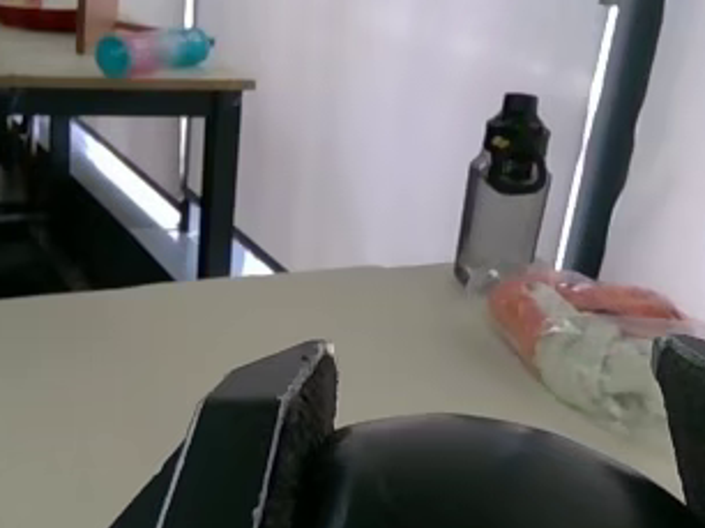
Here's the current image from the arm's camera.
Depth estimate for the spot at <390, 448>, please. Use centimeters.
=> 7.9 centimeters
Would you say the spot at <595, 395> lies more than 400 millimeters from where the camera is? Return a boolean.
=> true
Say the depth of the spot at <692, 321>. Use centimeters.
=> 80.9 centimeters
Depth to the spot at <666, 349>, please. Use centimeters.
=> 9.0 centimeters
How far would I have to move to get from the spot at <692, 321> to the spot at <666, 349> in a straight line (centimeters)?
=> 77.5 centimeters
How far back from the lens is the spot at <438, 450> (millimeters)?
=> 78 millimeters
